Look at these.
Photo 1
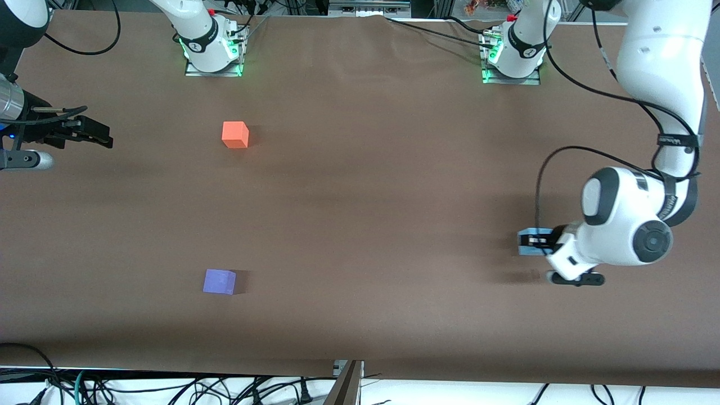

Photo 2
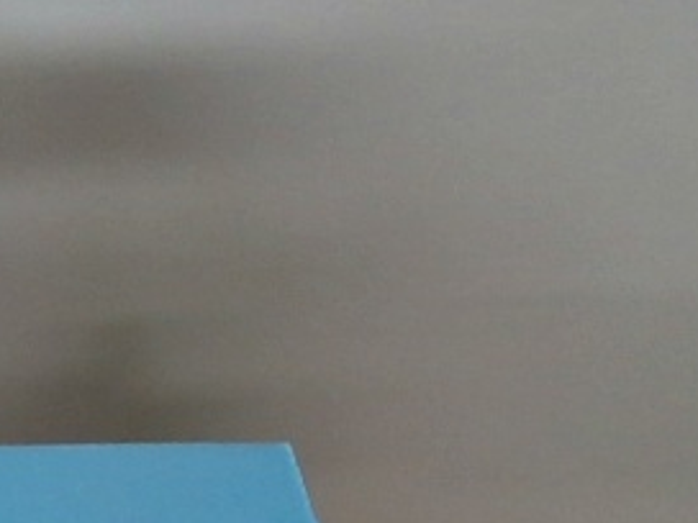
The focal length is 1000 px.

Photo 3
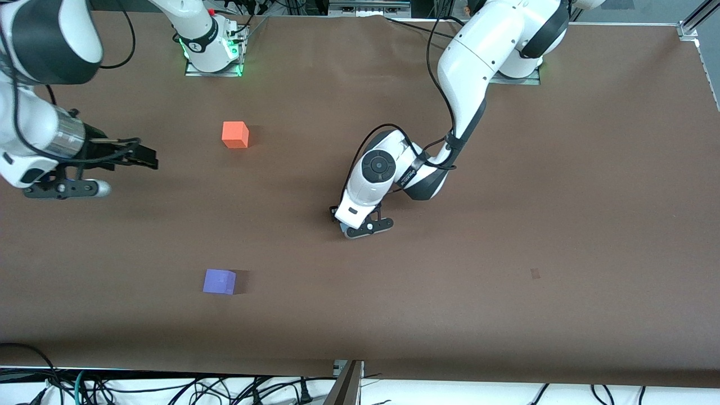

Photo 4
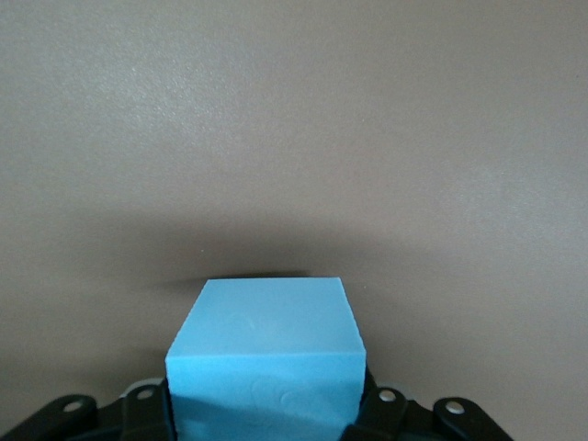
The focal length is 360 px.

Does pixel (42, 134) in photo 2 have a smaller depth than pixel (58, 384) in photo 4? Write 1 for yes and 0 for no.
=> 0
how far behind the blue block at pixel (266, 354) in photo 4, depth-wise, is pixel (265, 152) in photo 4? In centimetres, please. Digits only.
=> 5
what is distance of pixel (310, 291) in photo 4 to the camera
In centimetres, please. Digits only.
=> 15
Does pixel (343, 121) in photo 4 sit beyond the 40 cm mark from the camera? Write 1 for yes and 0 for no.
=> 0
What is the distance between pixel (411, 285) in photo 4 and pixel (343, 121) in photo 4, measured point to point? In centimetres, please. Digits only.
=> 9
